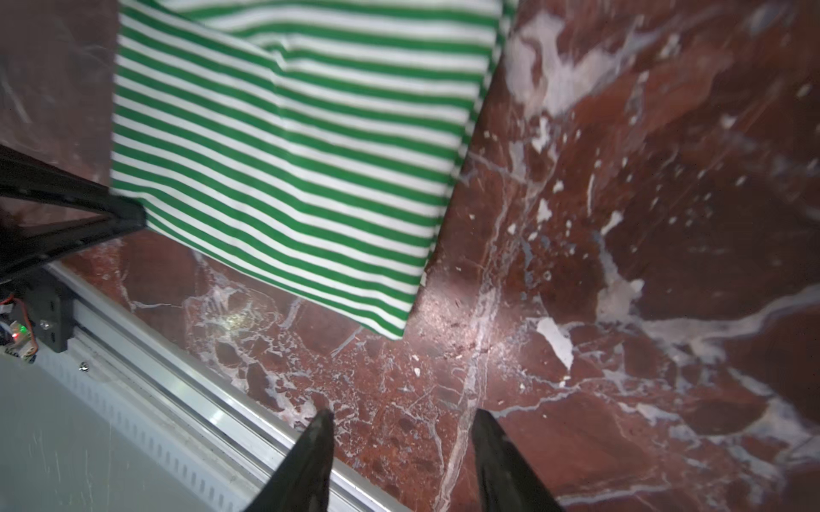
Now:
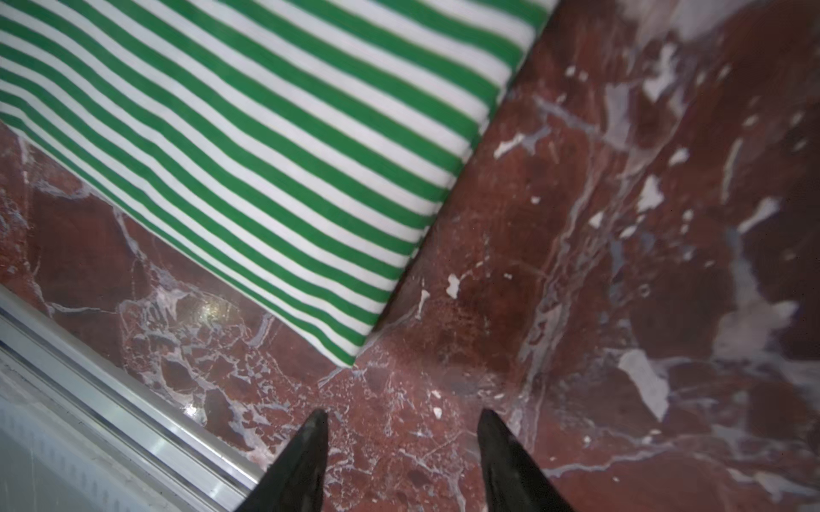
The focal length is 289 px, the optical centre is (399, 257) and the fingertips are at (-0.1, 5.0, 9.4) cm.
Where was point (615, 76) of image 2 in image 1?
[513, 137]
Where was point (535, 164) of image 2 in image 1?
[470, 193]
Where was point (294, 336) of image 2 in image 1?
[314, 318]
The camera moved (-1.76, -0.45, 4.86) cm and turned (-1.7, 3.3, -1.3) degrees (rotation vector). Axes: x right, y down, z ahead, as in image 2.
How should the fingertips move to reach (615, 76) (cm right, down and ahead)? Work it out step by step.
In image 1: (513, 137)
Lens distortion: small
Without the rotation = (513, 137) rotated by (1.7, -3.3, 1.3) degrees = (498, 132)
Shift in x = 498 - 615 = -117 px
Pixels from centre = 498 - 399 = 99 px
Depth = (focal length · move right - pixels from centre · move ahead) / shift = (289 · (-1.76) - 99 · 4.86) / (-117) = (-508.64 - 481.14) / (-117) = -989.78 / (-117) = 8.5 cm
Right of the camera ≈ 6.3 cm
Down from the camera ≈ -5.0 cm
Offset = (right, down, depth) - fingertips = (6.3, -5.0, 8.5) - (-0.1, 5.0, 9.4) = (6.4, -10.0, -0.9) cm
Between the fingers? no
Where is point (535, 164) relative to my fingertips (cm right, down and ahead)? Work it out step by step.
In image 1: (470, 193)
Lens distortion: small
Without the rotation = (470, 193) rotated by (1.7, -3.3, 1.3) degrees = (455, 186)
Shift in x = 455 - 535 = -80 px
Pixels from centre = 455 - 399 = 56 px
Depth = (focal length · move right - pixels from centre · move ahead) / shift = (289 · (-1.76) - 56 · 4.86) / (-80) = (-508.64 - 272.16) / (-80) = -780.8 / (-80) = 9.8 cm
Right of the camera ≈ 4.6 cm
Down from the camera ≈ -2.9 cm
Offset = (right, down, depth) - fingertips = (4.6, -2.9, 9.8) - (-0.1, 5.0, 9.4) = (4.7, -7.9, 0.4) cm
Between the fingers? no
